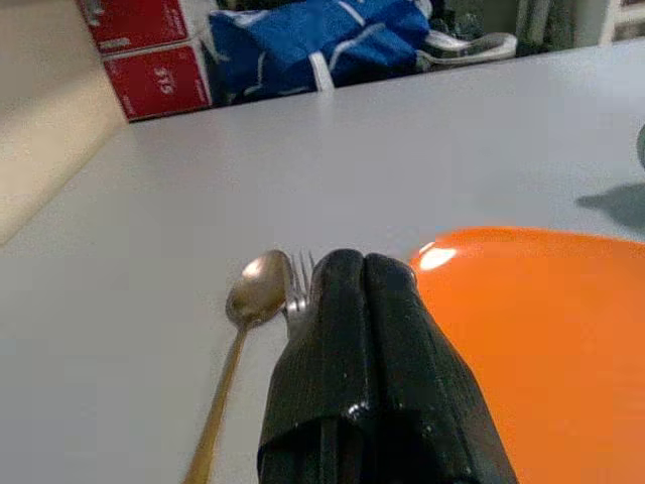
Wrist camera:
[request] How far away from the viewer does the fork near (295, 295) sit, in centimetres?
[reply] 27.6 centimetres.
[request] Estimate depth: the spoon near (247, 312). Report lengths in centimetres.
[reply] 26.8 centimetres.
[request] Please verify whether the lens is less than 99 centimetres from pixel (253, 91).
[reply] Yes.
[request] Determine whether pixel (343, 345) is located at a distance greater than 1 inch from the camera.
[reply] Yes.
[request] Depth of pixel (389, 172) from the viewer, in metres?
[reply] 0.408 metres.
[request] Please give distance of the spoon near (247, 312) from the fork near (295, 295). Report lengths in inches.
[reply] 1.3 inches.
